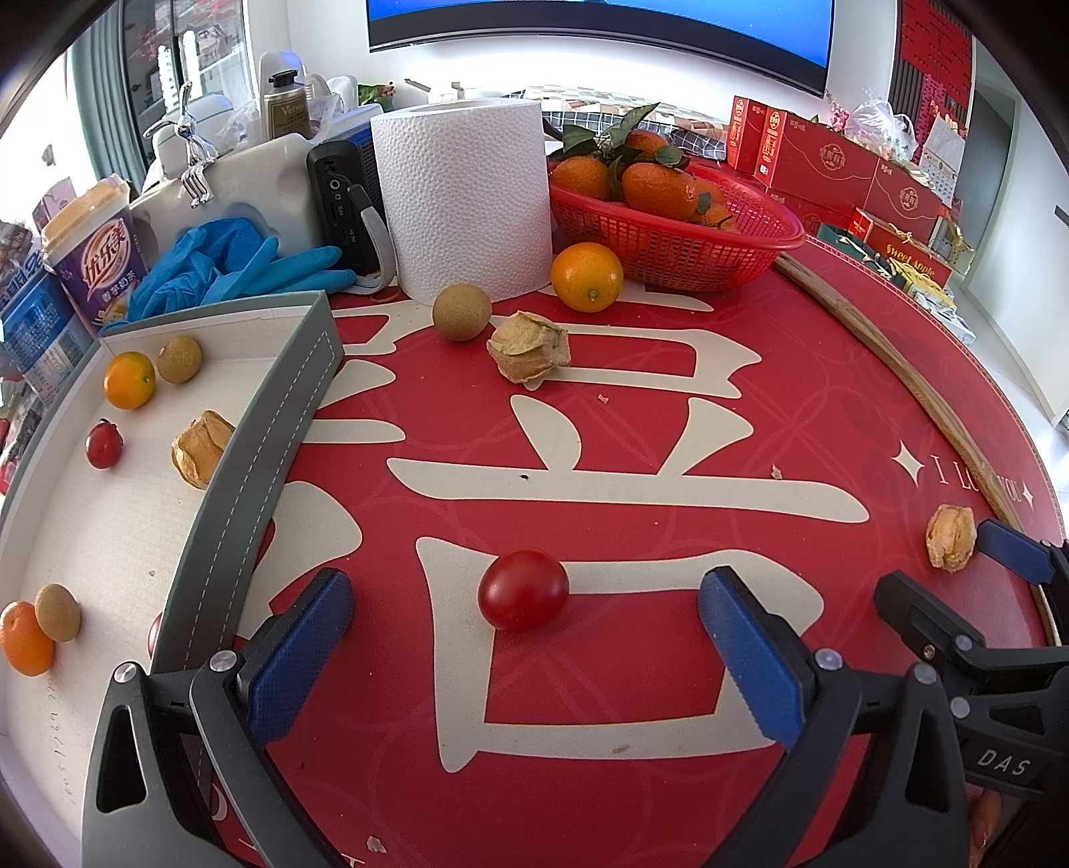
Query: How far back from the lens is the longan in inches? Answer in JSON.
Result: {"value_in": 6.3}
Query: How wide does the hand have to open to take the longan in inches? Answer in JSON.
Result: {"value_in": 1.0}
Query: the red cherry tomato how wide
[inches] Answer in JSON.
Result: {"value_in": 0.9}
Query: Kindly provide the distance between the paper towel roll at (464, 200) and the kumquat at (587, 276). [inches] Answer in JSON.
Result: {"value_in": 2.5}
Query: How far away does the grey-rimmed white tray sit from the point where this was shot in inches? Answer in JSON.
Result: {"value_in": 4.8}
